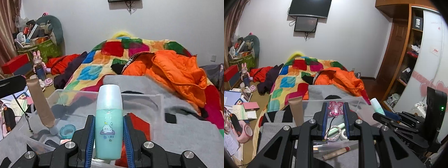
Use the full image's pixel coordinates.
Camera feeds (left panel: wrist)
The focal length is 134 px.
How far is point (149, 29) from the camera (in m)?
1.527
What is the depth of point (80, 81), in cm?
69.5
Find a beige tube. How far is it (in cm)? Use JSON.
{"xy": [40, 103], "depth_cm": 25.2}
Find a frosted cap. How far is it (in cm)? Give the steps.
Pixel: (109, 97)
Endpoints: (97, 97), (121, 96)
Size in the image = sqrt((121 - 97)^2 + (97 - 96)^2) = 24 px
True size ≈ 2.3 cm
Distance from the camera = focal length * true size / size in the image = 134 * 2.3 / 24 = 12.8 cm
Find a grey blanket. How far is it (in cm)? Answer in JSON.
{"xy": [185, 133], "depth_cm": 23.3}
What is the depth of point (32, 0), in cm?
158.5
